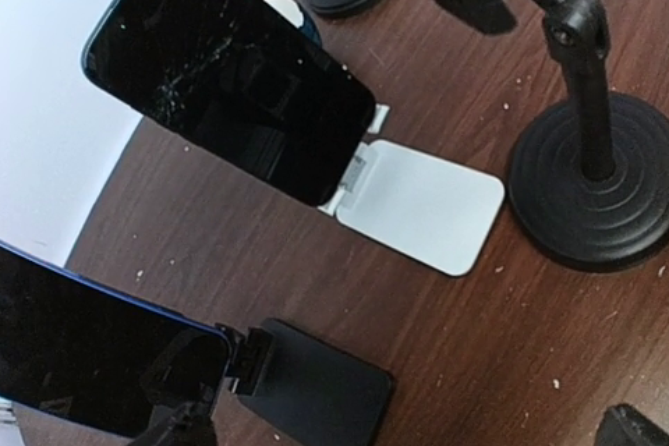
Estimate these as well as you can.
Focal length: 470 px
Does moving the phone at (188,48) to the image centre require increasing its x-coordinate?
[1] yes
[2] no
1
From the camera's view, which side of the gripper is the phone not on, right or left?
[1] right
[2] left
1
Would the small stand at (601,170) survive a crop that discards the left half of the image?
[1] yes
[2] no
1
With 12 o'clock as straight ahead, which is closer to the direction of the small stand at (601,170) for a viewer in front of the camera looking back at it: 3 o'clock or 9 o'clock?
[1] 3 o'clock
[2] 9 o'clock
2
